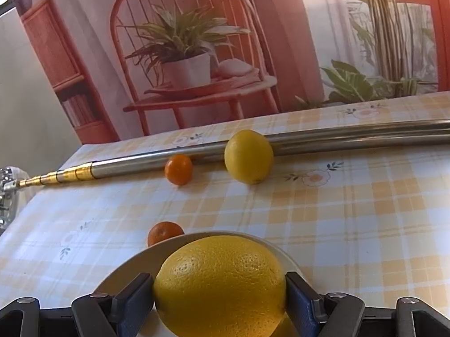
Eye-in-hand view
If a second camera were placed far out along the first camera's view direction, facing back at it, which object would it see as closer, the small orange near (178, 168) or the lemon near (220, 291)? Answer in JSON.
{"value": "the small orange"}
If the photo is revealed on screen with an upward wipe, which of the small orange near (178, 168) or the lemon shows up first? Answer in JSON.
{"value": "the lemon"}
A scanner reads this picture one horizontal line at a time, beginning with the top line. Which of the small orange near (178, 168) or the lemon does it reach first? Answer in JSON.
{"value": "the small orange"}
